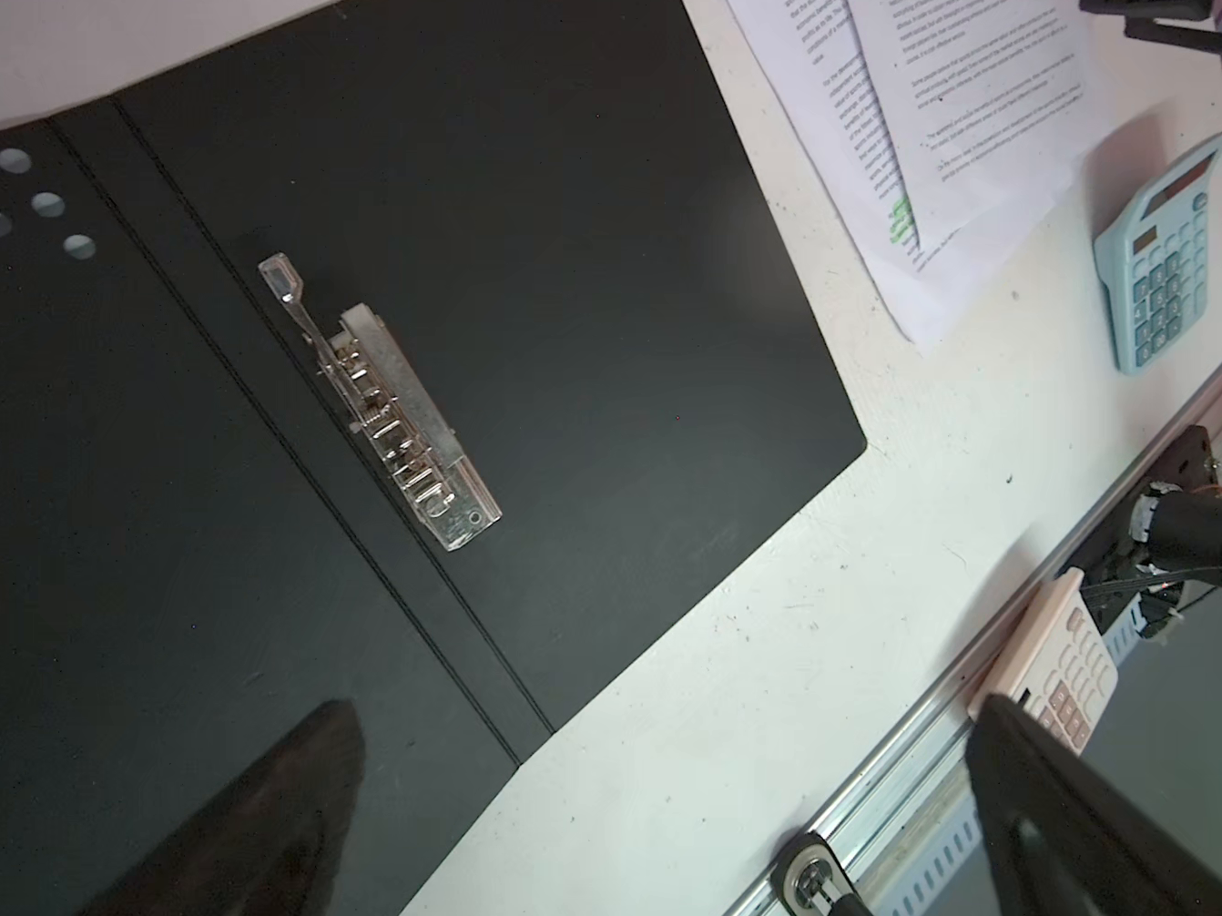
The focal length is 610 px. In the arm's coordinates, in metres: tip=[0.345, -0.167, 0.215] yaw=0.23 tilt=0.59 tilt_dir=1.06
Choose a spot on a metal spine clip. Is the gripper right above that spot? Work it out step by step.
Metal spine clip: pixel (398, 422)
Going straight down, the gripper lands at: (465, 497)
Offset right in the image ≈ -0.028 m
Offset up in the image ≈ 0.032 m
Image right, in the arm's axes = (cos(yaw), sin(yaw)) = (cos(0.23), sin(0.23)) = (0.974, 0.228)
Image up, in the arm's axes = (-sin(yaw), cos(yaw)) = (-0.228, 0.974)
Move = offset right × image right + offset up × image up = -0.028 × (0.974, 0.228) + 0.032 × (-0.228, 0.974) = (-0.035, 0.025) m
New position = tip + move = (0.345, -0.167) + (-0.035, 0.025) = (0.310, -0.142) m
Distance to move = √((-0.035)² + 0.025²) = 0.043 m
Lined up (within 0.02 m)? 0.043 ≥ 0.02, so no
